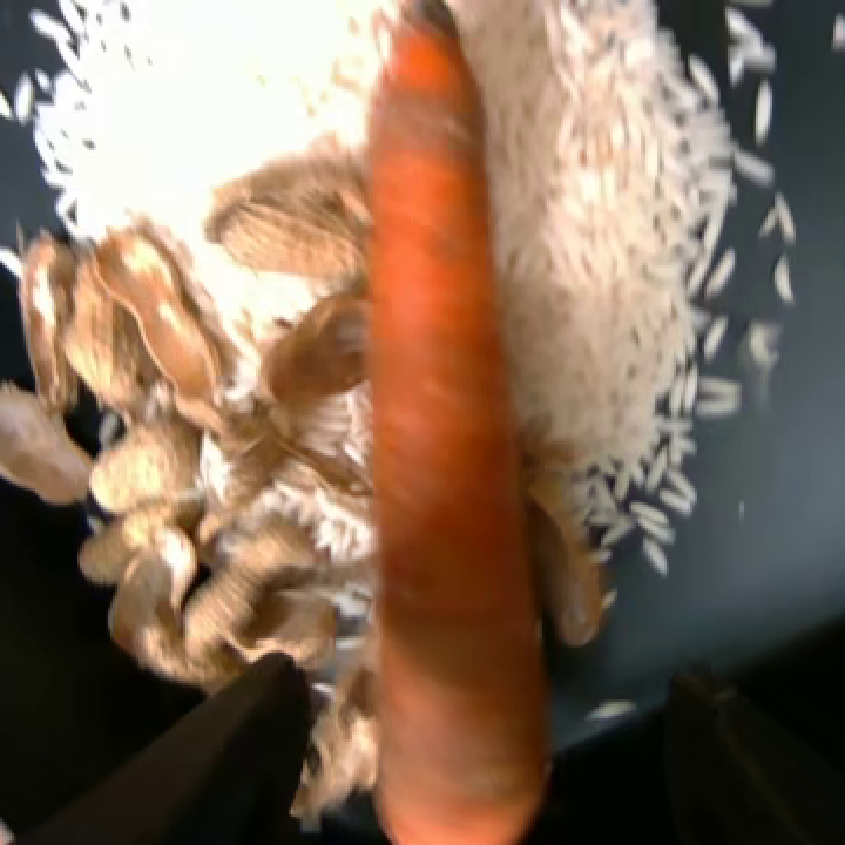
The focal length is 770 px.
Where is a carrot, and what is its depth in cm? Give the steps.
Location: (463, 707)
Edge pixels: (373, 424), (511, 421)
Apparent span = √((511 - 373)² + (424 - 421)²) = 138 px
Real span ≈ 1.8 cm
Distance from the camera = focal length × real span / apparent span = 770 × 1.8 / 138 = 10.0 cm
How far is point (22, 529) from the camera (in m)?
0.134
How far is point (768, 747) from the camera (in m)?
0.070
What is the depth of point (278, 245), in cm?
10.4
